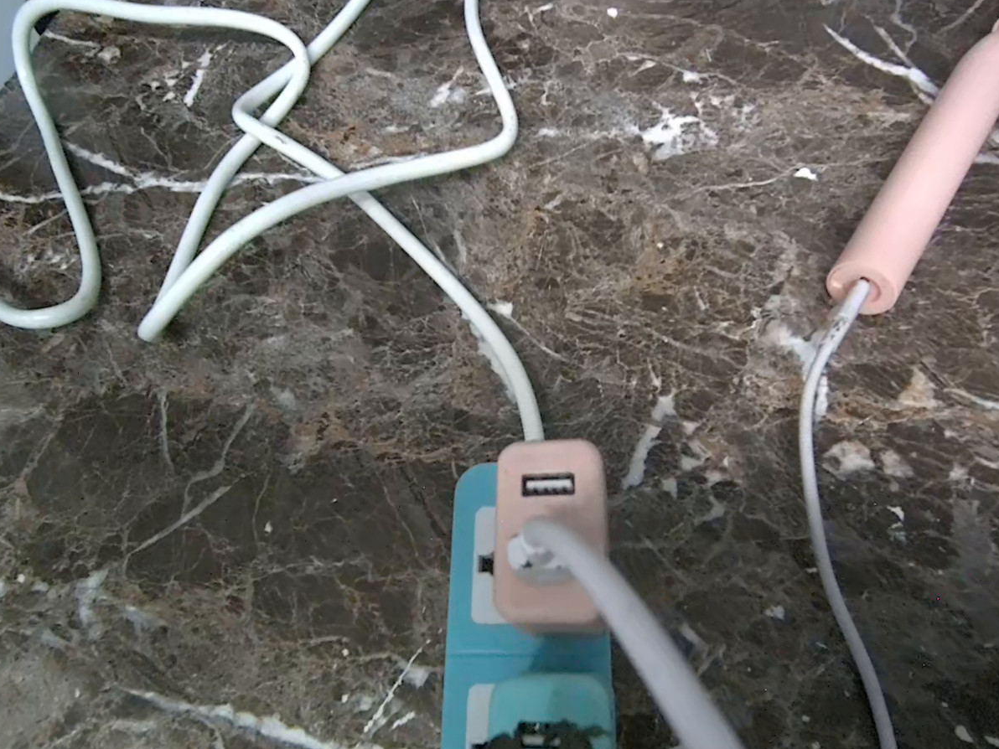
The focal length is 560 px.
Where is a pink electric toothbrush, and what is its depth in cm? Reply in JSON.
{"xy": [928, 157], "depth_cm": 21.7}
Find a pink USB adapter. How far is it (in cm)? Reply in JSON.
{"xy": [552, 597], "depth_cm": 12.2}
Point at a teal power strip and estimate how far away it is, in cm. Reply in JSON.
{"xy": [466, 689], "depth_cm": 16.2}
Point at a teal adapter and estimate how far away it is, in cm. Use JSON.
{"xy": [546, 701], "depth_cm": 12.3}
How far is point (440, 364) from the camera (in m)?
0.236
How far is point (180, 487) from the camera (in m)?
0.231
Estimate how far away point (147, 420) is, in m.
0.244
